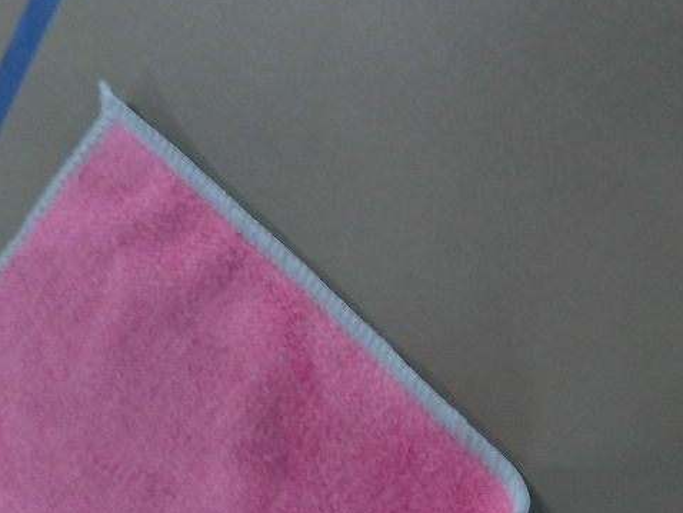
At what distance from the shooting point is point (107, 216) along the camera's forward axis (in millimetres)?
220

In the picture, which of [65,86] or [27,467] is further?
[27,467]

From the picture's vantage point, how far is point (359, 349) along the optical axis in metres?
0.200

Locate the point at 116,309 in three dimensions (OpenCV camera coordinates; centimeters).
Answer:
(-7.4, 1.7, 22.4)

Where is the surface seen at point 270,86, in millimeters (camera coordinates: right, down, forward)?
(-21, -51, 199)

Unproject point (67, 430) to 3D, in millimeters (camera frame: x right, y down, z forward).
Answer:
(-95, 61, 236)

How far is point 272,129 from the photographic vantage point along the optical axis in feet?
0.660

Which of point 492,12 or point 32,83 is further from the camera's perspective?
point 32,83

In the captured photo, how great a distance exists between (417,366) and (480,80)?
0.278ft

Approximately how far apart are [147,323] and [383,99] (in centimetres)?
10.6

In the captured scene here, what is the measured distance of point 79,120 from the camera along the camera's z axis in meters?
0.220

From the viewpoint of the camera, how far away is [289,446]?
0.210 metres

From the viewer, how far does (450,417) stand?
0.632 ft

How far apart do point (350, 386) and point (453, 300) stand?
0.042 meters

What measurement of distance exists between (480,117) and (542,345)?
6.7 centimetres

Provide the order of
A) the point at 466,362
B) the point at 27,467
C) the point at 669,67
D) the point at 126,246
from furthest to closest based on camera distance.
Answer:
the point at 27,467 > the point at 126,246 > the point at 466,362 > the point at 669,67

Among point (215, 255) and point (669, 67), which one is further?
point (215, 255)

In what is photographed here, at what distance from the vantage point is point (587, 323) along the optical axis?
7.07 inches

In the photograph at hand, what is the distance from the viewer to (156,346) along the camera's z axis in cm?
22.1

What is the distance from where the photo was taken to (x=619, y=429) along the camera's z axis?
0.592ft

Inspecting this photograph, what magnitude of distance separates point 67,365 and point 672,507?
0.645 ft

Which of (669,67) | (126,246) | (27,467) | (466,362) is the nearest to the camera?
(669,67)
